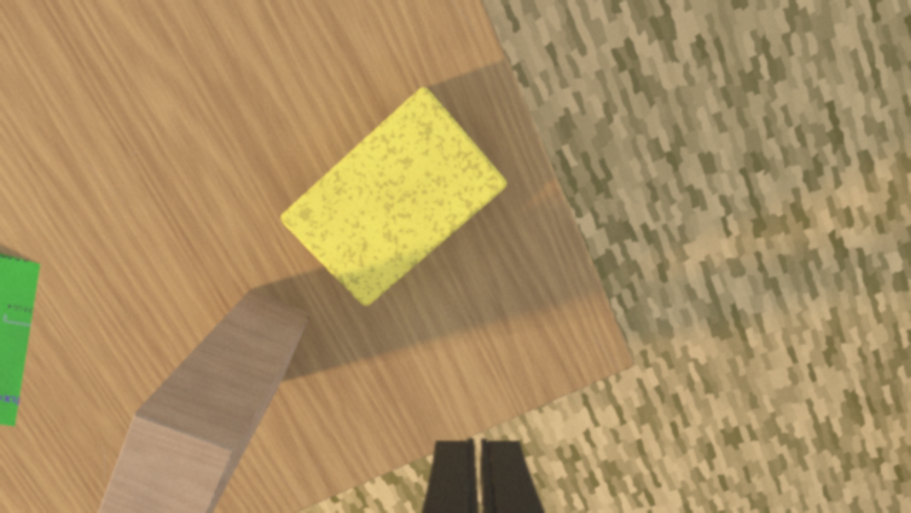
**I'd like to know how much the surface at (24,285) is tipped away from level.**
around 12 deg

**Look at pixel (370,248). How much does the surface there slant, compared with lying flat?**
around 0 deg

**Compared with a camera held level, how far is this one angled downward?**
around 75 deg

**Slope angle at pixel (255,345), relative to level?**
around 90 deg

